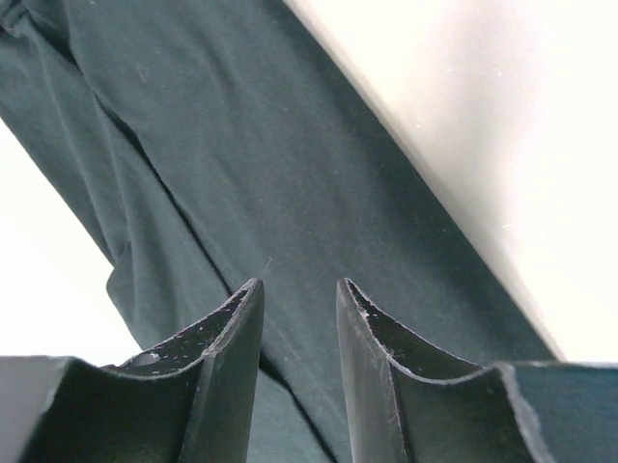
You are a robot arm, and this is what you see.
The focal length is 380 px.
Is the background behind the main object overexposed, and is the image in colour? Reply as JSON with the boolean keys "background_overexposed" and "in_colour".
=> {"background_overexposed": true, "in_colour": true}
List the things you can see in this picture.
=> Dark fabric, white surface, two gripper fingers
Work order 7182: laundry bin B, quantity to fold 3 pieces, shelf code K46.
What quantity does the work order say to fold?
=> 3 pieces
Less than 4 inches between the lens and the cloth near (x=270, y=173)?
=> No.
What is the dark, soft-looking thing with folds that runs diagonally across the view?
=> It is a piece of dark fabric, possibly a garment.
